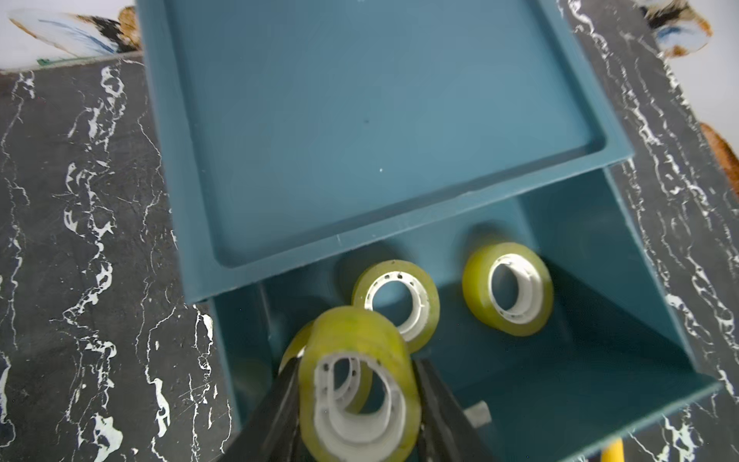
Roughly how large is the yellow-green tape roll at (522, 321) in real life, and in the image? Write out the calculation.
Real span ~ 4.9 cm
Edges: (493, 327), (524, 246)
Apparent span = sqrt((524 - 493)**2 + (327 - 246)**2) = 87 px
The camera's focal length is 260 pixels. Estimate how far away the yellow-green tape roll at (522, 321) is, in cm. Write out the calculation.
Depth = focal length * real span / apparent span = 260 * 4.9 / 87 = 14.6 cm
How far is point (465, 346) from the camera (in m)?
0.157
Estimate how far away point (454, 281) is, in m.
0.164
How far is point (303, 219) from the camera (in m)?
0.096
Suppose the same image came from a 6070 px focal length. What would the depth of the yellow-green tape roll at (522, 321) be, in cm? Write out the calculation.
Depth = focal length * real span / apparent span = 6070 * 4.9 / 87 = 341.9 cm
